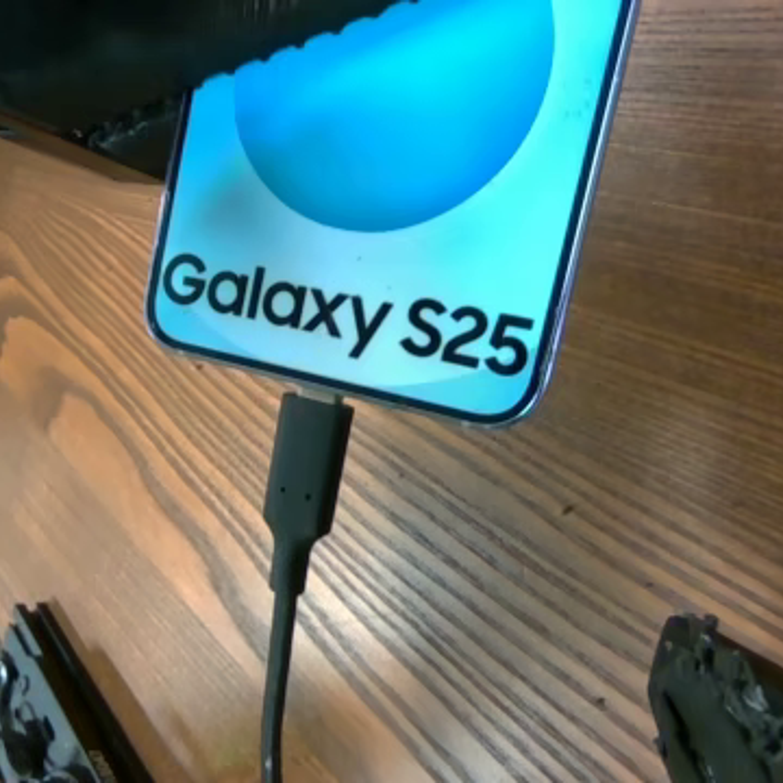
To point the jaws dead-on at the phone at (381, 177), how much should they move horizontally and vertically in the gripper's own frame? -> Right by 1.0 centimeters; up by 5.6 centimeters.
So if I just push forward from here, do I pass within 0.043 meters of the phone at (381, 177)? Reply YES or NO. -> NO.
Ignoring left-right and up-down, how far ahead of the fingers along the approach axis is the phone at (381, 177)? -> Around 4.1 centimeters.
